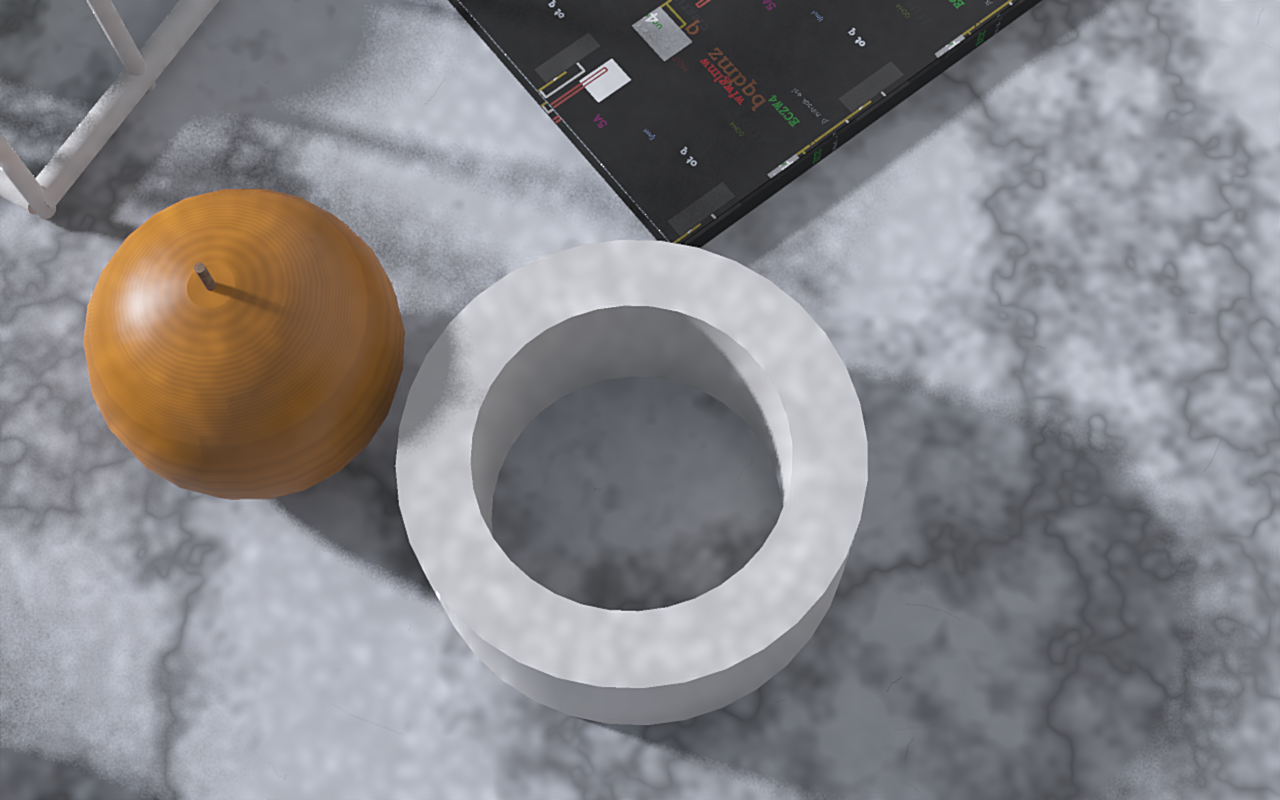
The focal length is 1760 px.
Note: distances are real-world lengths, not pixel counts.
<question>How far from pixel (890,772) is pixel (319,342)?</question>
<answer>17.4 cm</answer>
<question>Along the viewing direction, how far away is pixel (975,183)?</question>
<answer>49.1 cm</answer>
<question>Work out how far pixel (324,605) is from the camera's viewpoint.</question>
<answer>45.3 cm</answer>
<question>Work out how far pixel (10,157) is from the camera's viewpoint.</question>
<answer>46.3 cm</answer>
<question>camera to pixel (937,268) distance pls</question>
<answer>48.2 cm</answer>
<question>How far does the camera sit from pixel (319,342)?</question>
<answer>41.0 cm</answer>
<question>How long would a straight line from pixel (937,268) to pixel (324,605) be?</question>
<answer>18.8 cm</answer>
